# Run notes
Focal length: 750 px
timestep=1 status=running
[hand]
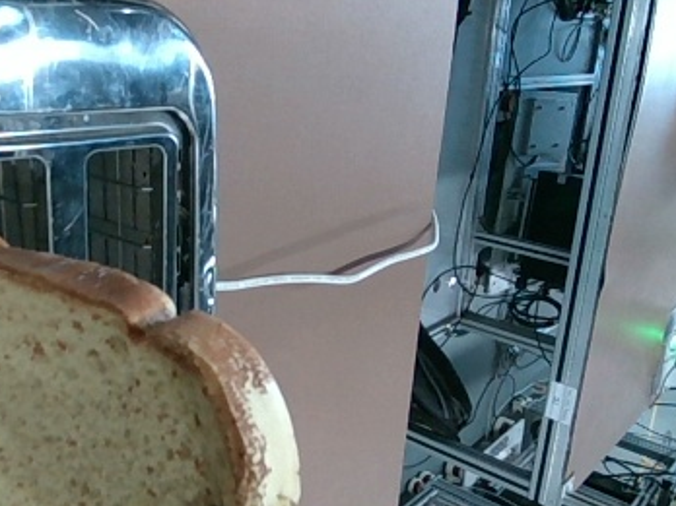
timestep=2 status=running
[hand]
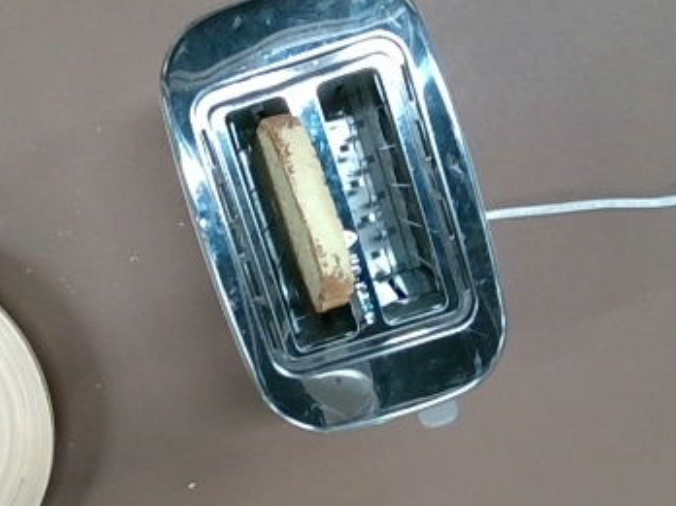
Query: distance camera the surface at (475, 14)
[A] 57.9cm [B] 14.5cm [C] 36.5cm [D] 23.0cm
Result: A
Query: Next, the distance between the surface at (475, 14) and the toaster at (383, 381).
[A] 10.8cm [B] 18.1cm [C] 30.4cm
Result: C
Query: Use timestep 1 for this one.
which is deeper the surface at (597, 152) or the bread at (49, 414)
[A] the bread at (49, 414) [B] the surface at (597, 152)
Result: B
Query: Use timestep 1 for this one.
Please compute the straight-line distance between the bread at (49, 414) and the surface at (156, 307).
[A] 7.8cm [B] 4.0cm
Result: B
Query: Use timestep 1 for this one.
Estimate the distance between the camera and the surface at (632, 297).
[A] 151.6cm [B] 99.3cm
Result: A
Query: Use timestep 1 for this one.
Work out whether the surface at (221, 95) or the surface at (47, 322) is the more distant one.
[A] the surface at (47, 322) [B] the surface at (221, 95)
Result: B
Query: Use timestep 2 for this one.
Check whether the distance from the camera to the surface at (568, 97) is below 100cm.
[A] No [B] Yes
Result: B
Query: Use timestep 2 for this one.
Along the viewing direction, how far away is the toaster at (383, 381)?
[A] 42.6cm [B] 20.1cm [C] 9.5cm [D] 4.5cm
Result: A
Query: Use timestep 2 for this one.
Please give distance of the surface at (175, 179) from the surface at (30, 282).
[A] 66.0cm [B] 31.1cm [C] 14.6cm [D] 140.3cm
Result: C
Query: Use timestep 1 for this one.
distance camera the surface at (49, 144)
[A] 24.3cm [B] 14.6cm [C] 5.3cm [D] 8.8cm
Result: A
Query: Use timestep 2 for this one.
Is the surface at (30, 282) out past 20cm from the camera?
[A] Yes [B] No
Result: A
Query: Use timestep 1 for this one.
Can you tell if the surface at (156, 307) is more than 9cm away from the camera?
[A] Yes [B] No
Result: A
